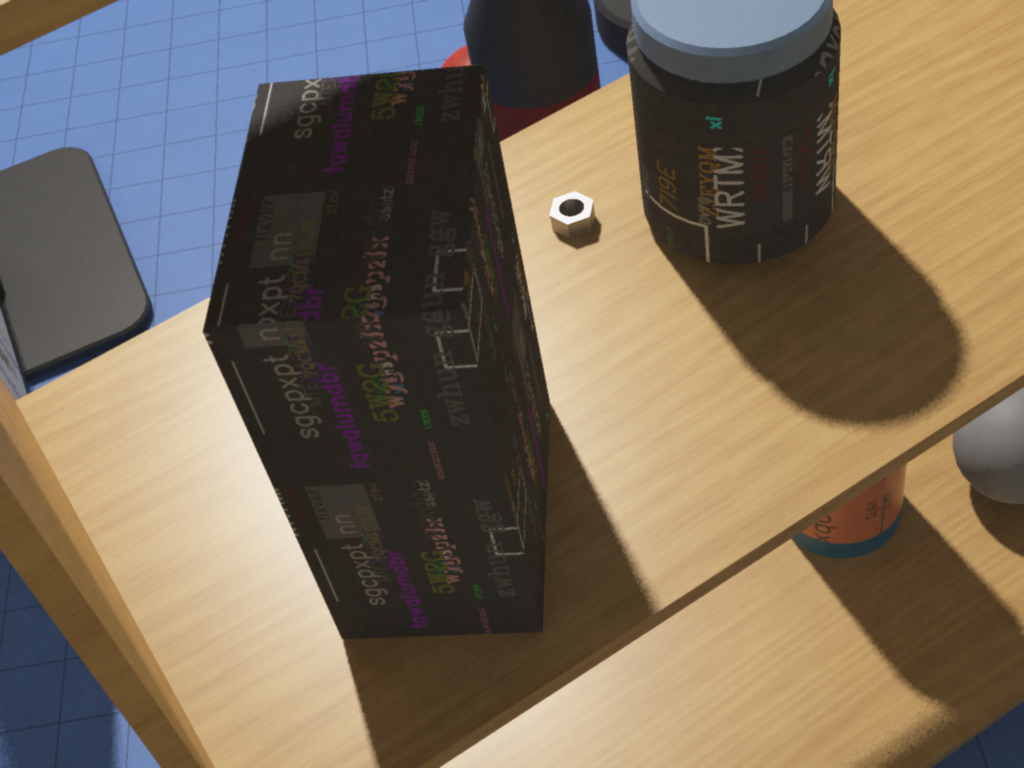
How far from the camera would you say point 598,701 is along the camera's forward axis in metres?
0.787

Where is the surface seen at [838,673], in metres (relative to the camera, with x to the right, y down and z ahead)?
(0.170, 0.151, 0.777)

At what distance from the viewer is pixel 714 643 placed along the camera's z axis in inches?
31.44

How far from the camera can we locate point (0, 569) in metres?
0.908

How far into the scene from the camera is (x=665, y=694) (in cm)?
78.4

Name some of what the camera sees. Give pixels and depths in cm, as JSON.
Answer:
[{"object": "box", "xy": [390, 350], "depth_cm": 37.7}]

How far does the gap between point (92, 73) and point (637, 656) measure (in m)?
0.708

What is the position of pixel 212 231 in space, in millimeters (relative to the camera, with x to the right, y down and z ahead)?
(-216, -110, 1075)

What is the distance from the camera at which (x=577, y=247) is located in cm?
59.2

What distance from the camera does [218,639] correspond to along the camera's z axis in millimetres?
499

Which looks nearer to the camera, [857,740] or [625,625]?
[625,625]

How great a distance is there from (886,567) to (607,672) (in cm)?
16.3

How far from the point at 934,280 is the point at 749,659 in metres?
0.300

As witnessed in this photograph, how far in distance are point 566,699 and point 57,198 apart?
0.573 metres

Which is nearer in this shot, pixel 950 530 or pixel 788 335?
pixel 788 335

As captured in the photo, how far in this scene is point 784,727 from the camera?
763 millimetres

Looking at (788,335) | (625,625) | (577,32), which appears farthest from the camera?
(577,32)

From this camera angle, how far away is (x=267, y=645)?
1.624 feet
